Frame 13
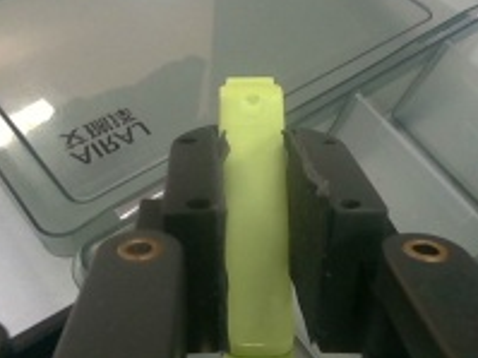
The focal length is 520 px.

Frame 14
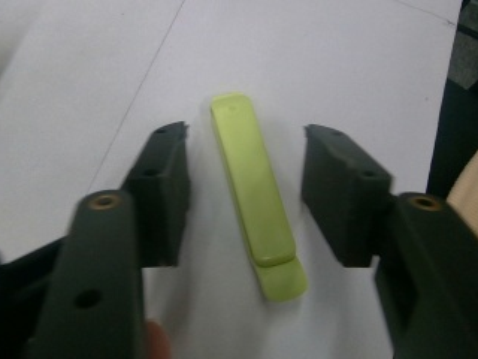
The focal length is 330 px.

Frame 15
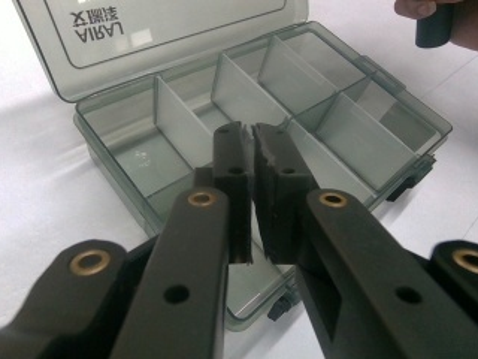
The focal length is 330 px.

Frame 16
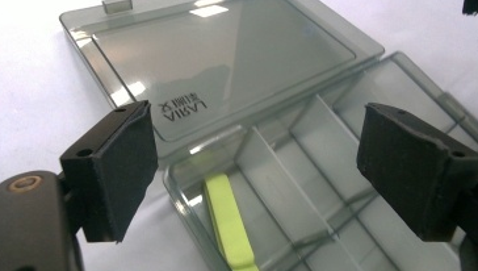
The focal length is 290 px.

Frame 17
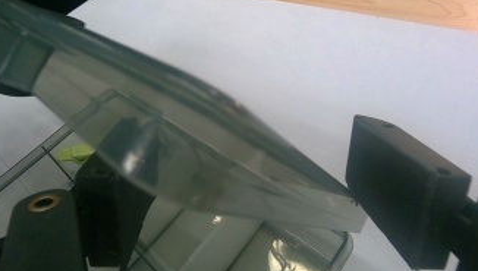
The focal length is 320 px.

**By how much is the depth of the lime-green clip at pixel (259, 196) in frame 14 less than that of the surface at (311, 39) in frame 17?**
19.1cm.

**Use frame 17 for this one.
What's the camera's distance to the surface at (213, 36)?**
32.9cm.

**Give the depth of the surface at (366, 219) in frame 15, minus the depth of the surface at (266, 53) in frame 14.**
-5.3cm.

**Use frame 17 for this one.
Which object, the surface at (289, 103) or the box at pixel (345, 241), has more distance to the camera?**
The surface at (289, 103).

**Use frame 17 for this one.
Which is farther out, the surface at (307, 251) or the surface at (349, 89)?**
The surface at (349, 89).

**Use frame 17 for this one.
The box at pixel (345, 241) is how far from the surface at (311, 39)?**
18.5cm.

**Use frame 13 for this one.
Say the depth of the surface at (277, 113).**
12.0cm.

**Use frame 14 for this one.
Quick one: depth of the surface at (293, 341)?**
10.2cm.

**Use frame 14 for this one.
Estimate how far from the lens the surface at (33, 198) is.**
10.1cm.

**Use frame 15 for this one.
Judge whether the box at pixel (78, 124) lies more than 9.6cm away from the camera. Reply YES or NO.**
YES.

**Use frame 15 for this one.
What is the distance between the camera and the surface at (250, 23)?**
22.2cm.

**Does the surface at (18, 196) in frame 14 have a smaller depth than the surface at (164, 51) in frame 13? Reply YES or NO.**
YES.

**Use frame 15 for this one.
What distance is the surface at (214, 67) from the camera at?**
21.2cm.

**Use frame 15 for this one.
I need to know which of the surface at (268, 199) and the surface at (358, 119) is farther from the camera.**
The surface at (358, 119).

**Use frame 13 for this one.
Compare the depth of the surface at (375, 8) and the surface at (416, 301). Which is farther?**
The surface at (375, 8).

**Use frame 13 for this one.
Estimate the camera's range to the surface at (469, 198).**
20.7cm.

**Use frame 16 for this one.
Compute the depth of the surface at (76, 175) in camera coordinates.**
6.5cm.

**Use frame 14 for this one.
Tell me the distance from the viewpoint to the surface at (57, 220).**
10.0cm.

